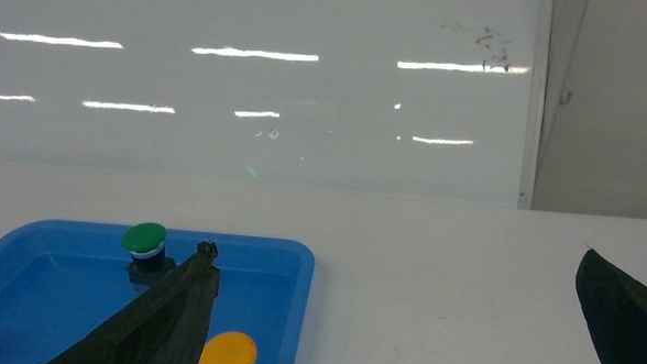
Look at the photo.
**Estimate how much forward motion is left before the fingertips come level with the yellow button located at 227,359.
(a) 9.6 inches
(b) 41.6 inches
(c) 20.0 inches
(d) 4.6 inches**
(d)

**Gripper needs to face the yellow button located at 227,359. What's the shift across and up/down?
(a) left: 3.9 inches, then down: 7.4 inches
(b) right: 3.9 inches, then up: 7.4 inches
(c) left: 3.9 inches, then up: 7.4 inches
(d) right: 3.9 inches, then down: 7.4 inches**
(a)

